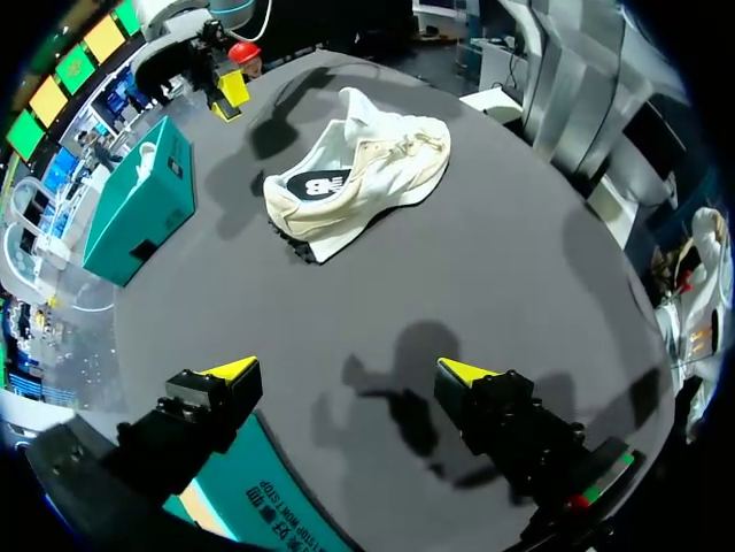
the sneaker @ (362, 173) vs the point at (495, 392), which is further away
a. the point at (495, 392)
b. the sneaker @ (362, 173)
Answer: b
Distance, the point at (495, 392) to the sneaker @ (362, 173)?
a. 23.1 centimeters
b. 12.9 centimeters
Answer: a
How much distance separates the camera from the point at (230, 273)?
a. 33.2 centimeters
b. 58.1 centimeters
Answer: a
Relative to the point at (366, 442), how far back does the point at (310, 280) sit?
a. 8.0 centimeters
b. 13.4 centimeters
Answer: a
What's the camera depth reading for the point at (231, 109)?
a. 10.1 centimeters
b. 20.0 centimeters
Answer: b
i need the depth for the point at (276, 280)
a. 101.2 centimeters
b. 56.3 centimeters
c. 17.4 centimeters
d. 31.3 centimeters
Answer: d
